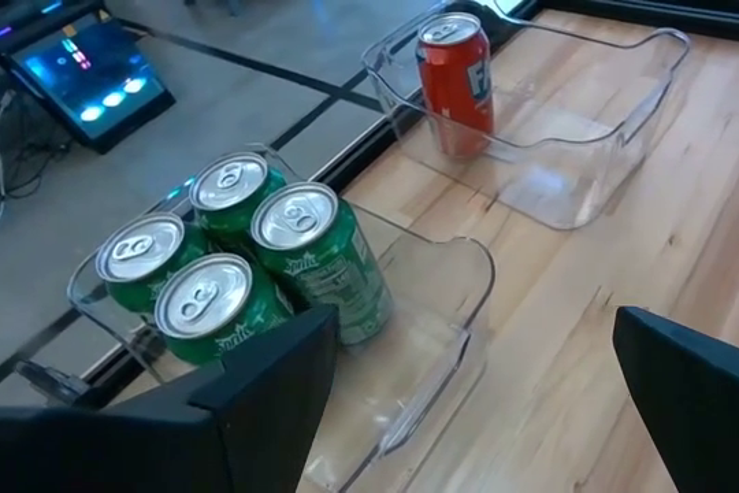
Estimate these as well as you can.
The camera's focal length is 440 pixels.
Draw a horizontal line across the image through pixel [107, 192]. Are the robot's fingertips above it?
no

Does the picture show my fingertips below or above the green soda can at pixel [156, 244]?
below

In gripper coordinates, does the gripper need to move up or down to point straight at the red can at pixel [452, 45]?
up

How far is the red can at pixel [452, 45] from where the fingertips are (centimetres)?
31.4

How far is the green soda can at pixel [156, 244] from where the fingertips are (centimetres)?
24.4

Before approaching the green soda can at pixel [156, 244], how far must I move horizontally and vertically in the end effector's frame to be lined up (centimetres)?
left by 18.3, down by 3.3

